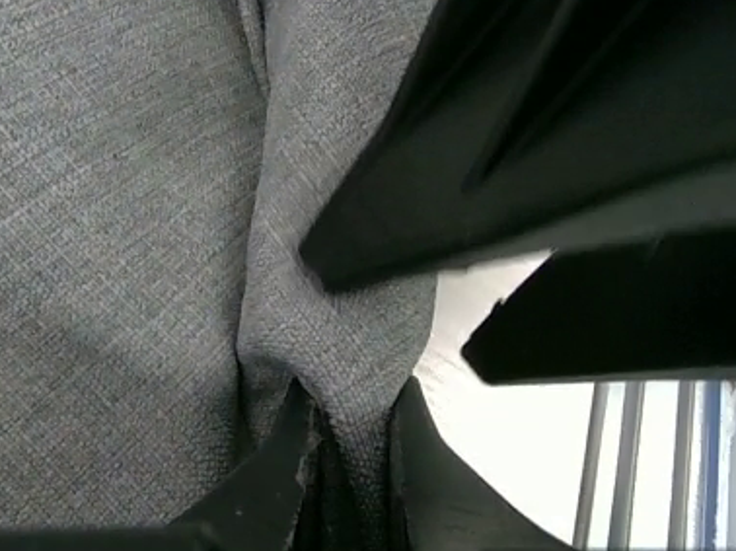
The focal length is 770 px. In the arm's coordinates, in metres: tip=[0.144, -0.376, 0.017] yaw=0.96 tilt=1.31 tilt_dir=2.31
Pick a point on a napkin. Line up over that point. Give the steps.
Napkin: pixel (24, 182)
Where the gripper would land: (354, 396)
Gap right in the image ~ -0.063 m
Gap up in the image ~ 0.032 m
Image right, in the arm's axes = (cos(yaw), sin(yaw)) = (cos(0.96), sin(0.96)) = (0.574, 0.819)
Image up, in the arm's axes = (-sin(yaw), cos(yaw)) = (-0.819, 0.574)
Move = gap right * image right + gap up * image up = -0.063 * (0.574, 0.819) + 0.032 * (-0.819, 0.574) = (-0.062, -0.033) m
Goal = tip + move = (0.144, -0.376) + (-0.062, -0.033) = (0.082, -0.409) m
Length of the move = sqrt((-0.062)**2 + (-0.033)**2) = 0.070 m
Lined up before the move (within 0.02 m)? 0.070 >= 0.02, so no
